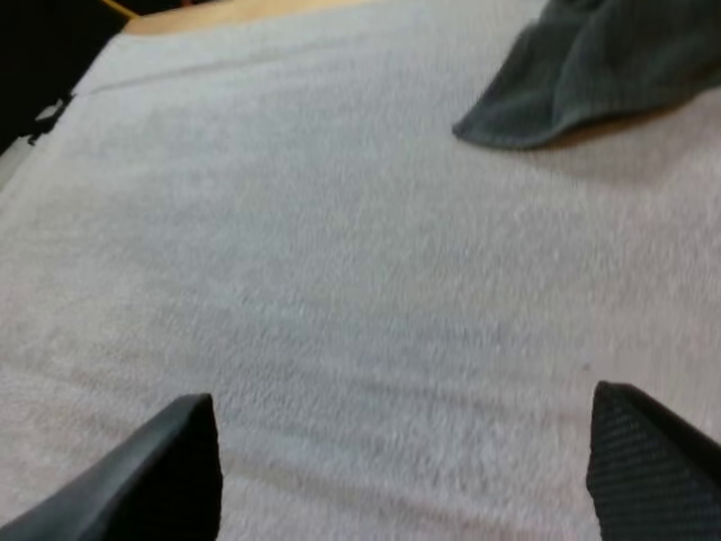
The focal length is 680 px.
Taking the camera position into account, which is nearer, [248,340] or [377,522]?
[377,522]

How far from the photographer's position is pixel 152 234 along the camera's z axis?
0.679 m

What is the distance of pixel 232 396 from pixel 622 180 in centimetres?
31.8

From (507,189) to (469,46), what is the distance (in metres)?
0.207

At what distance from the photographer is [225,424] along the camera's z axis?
492mm

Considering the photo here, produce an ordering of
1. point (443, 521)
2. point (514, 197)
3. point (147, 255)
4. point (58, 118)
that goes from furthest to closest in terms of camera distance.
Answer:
point (58, 118) > point (147, 255) > point (514, 197) > point (443, 521)

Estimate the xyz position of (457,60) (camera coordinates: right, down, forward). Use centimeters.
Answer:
(8.4, -20.8, 65.1)

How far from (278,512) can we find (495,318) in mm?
185

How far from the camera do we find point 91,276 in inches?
26.64

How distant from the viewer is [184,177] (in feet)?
2.364

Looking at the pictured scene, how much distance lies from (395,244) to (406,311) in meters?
0.069

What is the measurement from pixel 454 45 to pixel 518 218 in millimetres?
251

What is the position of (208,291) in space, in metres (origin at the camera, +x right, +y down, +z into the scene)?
(-0.138, 0.009, 0.593)

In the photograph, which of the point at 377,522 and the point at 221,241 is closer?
the point at 377,522

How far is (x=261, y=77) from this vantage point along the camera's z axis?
2.558 ft

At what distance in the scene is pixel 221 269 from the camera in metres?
0.604

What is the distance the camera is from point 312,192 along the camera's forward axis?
619 mm

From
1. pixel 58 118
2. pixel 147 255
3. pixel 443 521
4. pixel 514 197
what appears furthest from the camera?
pixel 58 118

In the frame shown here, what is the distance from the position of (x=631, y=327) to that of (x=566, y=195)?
0.402 feet

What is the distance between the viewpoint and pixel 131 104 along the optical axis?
2.829 ft

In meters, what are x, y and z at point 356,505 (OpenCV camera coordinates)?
(-0.007, 0.135, 0.413)

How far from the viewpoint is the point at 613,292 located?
429 millimetres

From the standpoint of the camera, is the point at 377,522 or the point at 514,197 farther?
the point at 514,197
